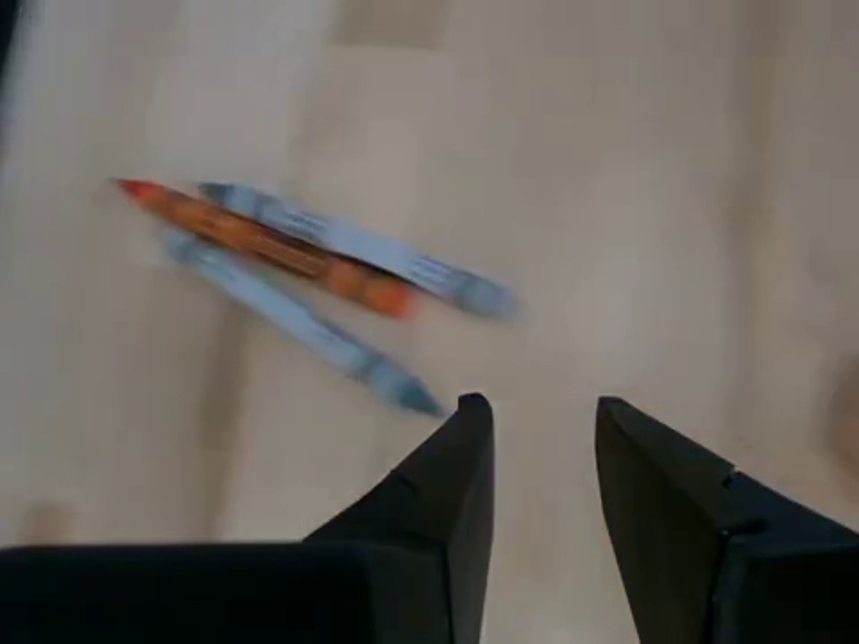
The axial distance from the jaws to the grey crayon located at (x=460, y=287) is 4.8 centimetres.
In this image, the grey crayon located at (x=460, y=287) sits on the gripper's left.
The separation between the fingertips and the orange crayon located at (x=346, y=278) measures 7.3 centimetres.
